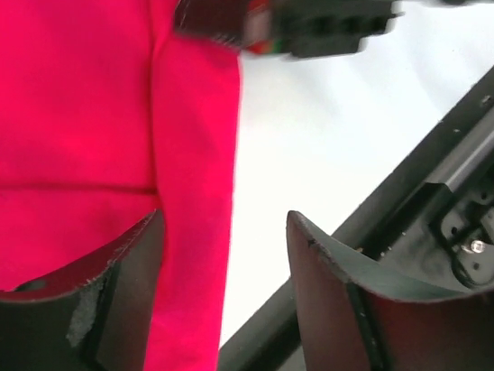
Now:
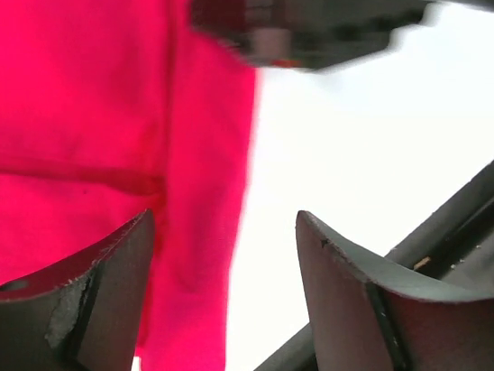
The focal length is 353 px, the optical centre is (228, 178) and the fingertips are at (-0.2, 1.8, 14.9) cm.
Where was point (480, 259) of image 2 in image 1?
[406, 246]
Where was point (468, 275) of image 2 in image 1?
[397, 262]
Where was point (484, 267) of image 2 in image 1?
[411, 253]
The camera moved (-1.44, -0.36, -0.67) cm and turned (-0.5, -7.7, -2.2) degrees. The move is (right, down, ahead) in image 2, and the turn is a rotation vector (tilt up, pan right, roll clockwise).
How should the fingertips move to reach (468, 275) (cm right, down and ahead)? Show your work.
In image 1: (397, 262)
Lens distortion: small, but the shift is too small to rely on once the turn is undone
Depth ≈ 25.5 cm
Right of the camera ≈ 17.5 cm
Down from the camera ≈ 7.1 cm
From the fingertips = (right, down, depth) - fingertips = (17.5, 7.1, 25.5) - (-0.2, 1.8, 14.9) = (17.7, 5.3, 10.6) cm
Would closing now pinch that exact spot? no
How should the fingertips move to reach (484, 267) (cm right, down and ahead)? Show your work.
In image 1: (411, 253)
Lens distortion: small, but the shift is too small to rely on once the turn is undone
Depth ≈ 25.7 cm
Right of the camera ≈ 18.9 cm
Down from the camera ≈ 6.5 cm
From the fingertips = (right, down, depth) - fingertips = (18.9, 6.5, 25.7) - (-0.2, 1.8, 14.9) = (19.1, 4.7, 10.8) cm
Would closing now pinch that exact spot? no
